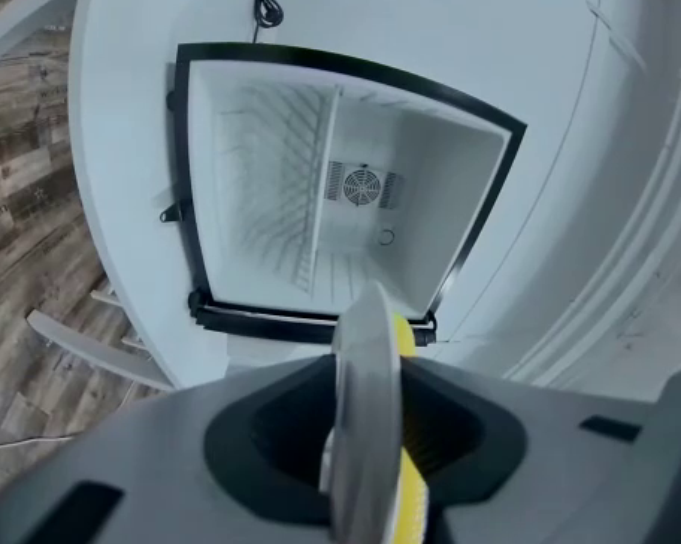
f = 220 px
[request] So is the plate seen at [360, 387] further from the camera than 0.24 m, would you say?
A. Yes
B. No
[reply] B
[request] depth of point [344, 281]
A. 0.493 m
B. 0.260 m
C. 0.936 m
[reply] A
[request] Say the depth of point [232, 69].
A. 0.189 m
B. 0.089 m
[reply] A
[request] Given 0.2 m, is point [176, 235] nearer the camera than that?
A. No
B. Yes
[reply] A
[request] For this image, determine the depth of point [447, 175].
A. 0.778 m
B. 0.361 m
[reply] B
[request] Point [166, 296] vs point [366, 438]: is the first one farther from the camera?
A. No
B. Yes
[reply] B
[request] Check whether the distance from the camera to point [421, 39] exceeds 0.24 m.
A. No
B. Yes
[reply] B
[request] I'd like to know the distance between the plate seen at [360, 387] and point [232, 69].
A. 0.592 m
B. 0.327 m
[reply] B
